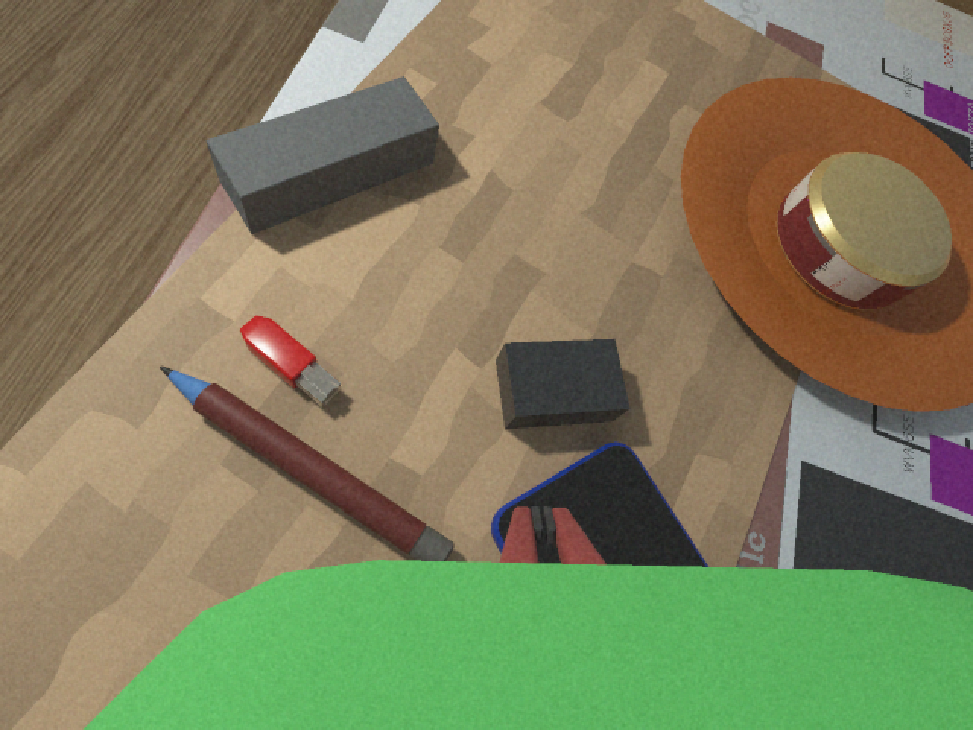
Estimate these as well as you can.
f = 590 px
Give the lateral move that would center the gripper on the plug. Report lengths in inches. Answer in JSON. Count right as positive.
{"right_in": -3.9}
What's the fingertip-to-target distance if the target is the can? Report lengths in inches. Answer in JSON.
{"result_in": 10.4}
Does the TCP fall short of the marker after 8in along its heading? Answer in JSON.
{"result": false}
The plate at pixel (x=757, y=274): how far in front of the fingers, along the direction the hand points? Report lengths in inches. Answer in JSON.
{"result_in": 7.3}
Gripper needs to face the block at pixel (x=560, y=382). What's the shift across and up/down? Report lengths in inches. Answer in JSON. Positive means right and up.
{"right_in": 0.6, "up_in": 0.7}
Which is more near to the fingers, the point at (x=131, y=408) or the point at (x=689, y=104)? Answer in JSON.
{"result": "point at (x=131, y=408)"}
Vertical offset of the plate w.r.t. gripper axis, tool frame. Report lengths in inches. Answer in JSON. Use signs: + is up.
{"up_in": 2.7}
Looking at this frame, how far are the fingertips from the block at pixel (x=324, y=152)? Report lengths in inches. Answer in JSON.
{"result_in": 8.0}
